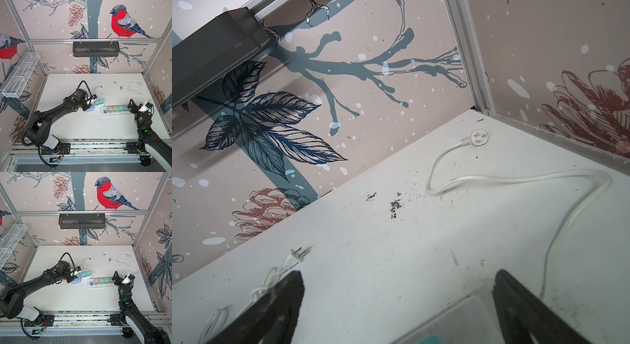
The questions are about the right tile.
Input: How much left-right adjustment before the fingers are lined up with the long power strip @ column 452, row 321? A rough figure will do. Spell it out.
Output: fifty-seven millimetres to the right
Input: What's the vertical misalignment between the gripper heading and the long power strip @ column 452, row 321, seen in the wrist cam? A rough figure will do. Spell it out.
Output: one hundred thirty-three millimetres down
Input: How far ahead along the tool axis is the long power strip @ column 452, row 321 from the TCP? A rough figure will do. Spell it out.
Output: forty-nine millimetres
